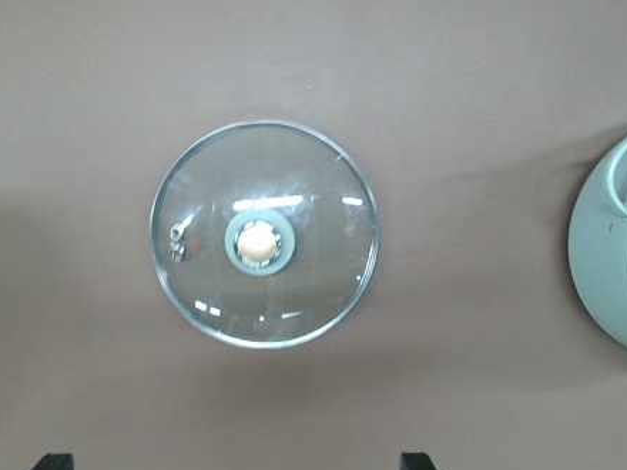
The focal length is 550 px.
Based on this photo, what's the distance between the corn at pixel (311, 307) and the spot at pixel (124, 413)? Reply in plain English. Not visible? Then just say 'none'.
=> none
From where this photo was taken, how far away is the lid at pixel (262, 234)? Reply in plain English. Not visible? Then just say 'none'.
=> From the viewpoint of this photo, the lid at pixel (262, 234) is 54.2 centimeters away.
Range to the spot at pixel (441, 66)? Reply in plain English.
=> Relative to the camera, the spot at pixel (441, 66) sits at a depth of 56.9 centimeters.
